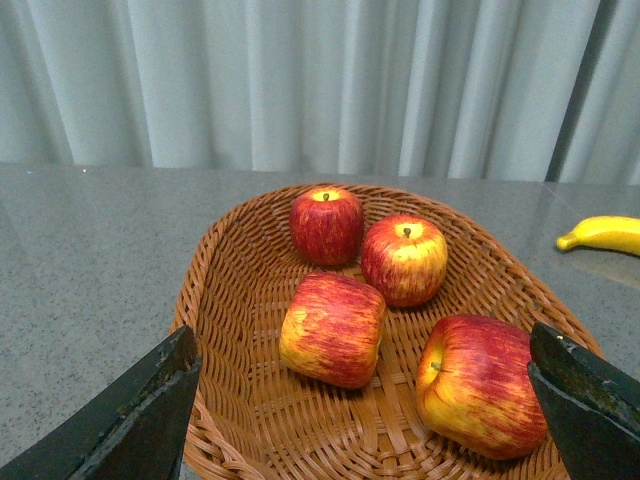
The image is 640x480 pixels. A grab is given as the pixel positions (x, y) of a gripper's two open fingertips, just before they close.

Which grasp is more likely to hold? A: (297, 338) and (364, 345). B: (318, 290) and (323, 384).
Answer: B

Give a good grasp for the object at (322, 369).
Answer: [[273, 325], [396, 340]]

